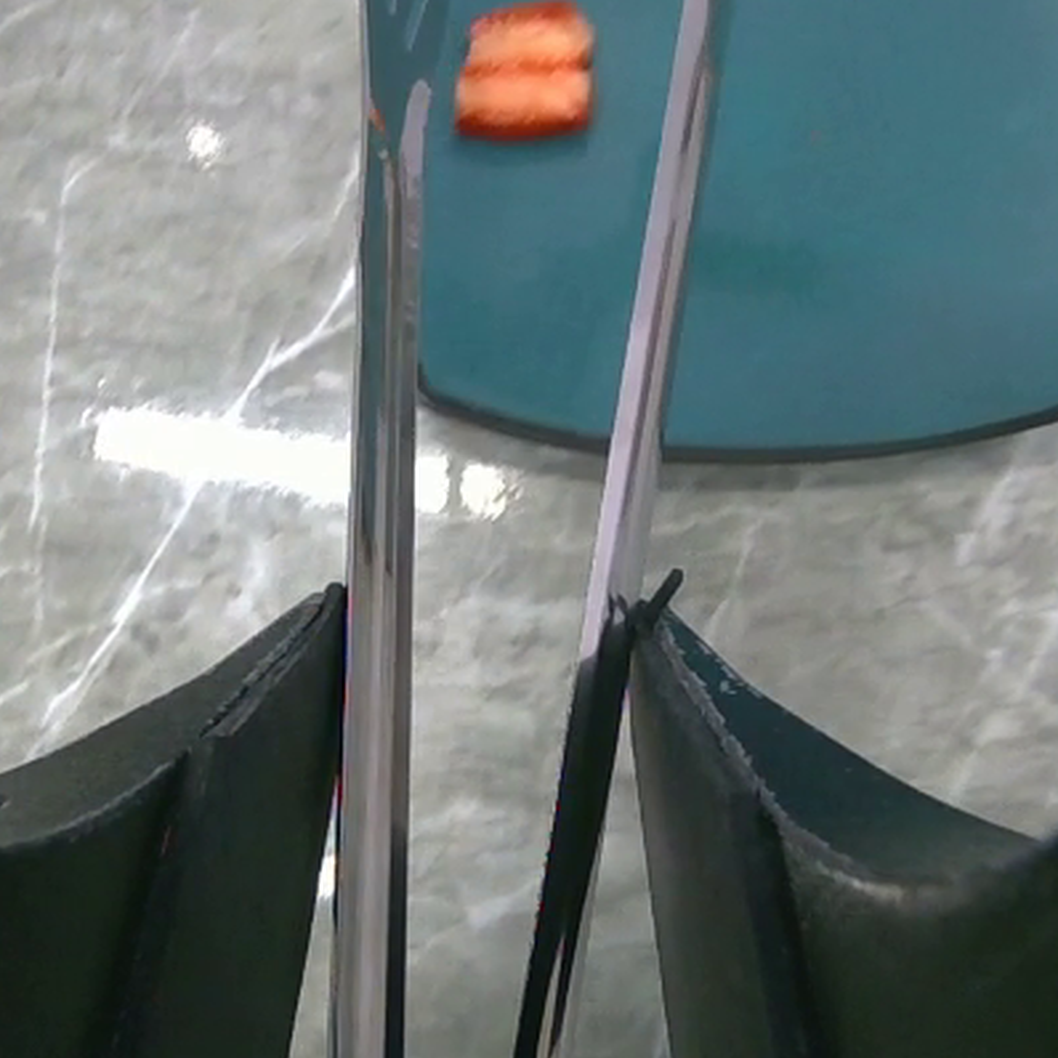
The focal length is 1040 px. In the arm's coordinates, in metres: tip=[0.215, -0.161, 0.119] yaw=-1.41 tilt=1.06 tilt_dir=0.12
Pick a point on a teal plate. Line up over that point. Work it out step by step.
Teal plate: pixel (897, 264)
Spot straight below the gripper: (479, 647)
Gap right in the image ≈ 0.104 m
Gap up in the image ≈ 0.096 m
Image right, in the arm's axes = (cos(yaw), sin(yaw)) = (cos(-1.41), sin(-1.41)) = (0.160, -0.987)
Image up, in the arm's axes = (-sin(yaw), cos(yaw)) = (0.987, 0.160)
Move = gap right · image right + gap up · image up = 0.104 · (0.160, -0.987) + 0.096 · (0.987, 0.160) = (0.111, -0.087) m
Goal = tip + move = (0.215, -0.161) + (0.111, -0.087) = (0.326, -0.248) m
Distance to move = √(0.111² + (-0.087)²) = 0.141 m
Already lined up (within 0.02 m)? 0.141 ≥ 0.02, so no
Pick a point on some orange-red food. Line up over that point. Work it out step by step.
Orange-red food: pixel (525, 86)
Spot straight below the gripper: (479, 647)
Gap right in the image ≈ 0.008 m
Gap up in the image ≈ 0.138 m
Image right, in the arm's axes = (cos(yaw), sin(yaw)) = (cos(-1.41), sin(-1.41)) = (0.160, -0.987)
Image up, in the arm's axes = (-sin(yaw), cos(yaw)) = (0.987, 0.160)
Move = gap right · image right + gap up · image up = 0.008 · (0.160, -0.987) + 0.138 · (0.987, 0.160) = (0.137, 0.014) m
Goal = tip + move = (0.215, -0.161) + (0.137, 0.014) = (0.352, -0.147) m
Distance to move = √(0.137² + 0.014²) = 0.138 m
Already lined up (within 0.02 m)? 0.138 ≥ 0.02, so no
